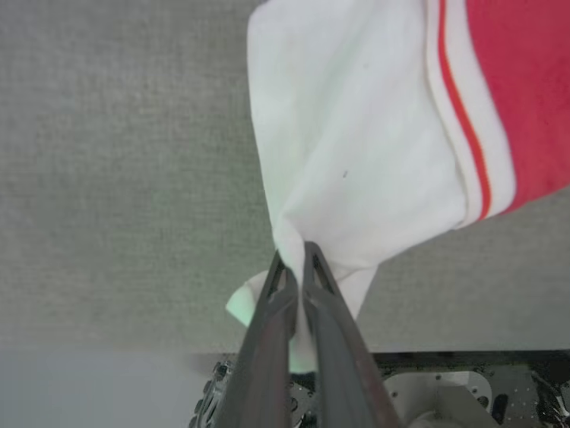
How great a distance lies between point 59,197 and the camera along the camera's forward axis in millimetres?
132

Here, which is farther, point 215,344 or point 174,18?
point 215,344

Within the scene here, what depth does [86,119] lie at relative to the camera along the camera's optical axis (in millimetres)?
119

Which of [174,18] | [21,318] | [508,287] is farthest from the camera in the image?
[21,318]

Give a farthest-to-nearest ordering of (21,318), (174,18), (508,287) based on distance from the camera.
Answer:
(21,318), (508,287), (174,18)

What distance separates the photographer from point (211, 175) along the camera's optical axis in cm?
12.3

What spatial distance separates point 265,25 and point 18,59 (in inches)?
3.99

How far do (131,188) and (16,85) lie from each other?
61mm

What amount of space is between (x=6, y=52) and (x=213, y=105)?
0.09 m

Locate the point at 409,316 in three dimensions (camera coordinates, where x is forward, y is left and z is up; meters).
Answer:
(0.143, -0.062, -0.051)

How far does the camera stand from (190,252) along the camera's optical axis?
13.6 centimetres

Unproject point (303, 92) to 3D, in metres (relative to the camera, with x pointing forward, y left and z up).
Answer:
(0.105, -0.007, 0.044)

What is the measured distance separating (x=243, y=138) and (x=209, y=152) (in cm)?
1.5

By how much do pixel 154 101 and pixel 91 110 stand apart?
0.03 m

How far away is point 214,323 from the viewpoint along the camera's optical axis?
152 millimetres

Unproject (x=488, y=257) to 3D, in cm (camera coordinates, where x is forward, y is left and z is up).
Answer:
(12.7, -9.3, -2.0)

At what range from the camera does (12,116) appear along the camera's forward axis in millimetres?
121

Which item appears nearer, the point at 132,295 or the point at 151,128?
the point at 151,128

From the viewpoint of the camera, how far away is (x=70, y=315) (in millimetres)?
157

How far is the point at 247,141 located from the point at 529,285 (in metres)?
0.15

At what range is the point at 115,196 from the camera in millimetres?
129

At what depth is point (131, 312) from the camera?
153 millimetres

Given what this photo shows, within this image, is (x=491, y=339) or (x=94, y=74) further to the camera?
(x=491, y=339)
